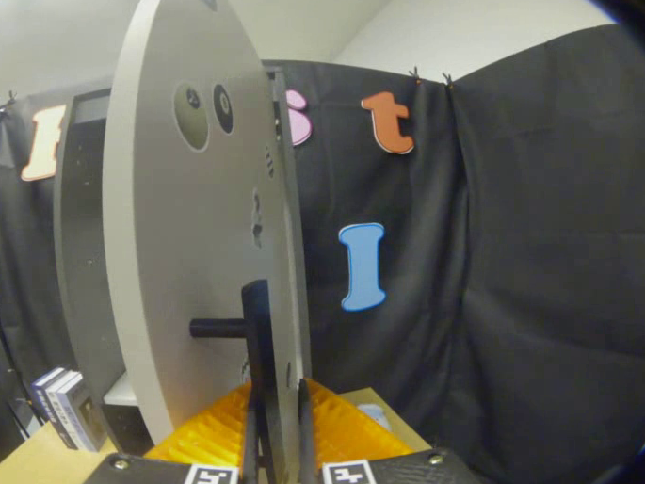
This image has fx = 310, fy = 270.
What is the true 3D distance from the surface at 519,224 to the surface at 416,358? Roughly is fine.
0.68 m
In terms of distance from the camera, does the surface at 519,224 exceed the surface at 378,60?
no
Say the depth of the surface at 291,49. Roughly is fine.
2.31 m
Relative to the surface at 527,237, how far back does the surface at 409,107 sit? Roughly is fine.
0.20 m
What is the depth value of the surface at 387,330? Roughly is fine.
1.04 m
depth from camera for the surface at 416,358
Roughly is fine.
1.09 m
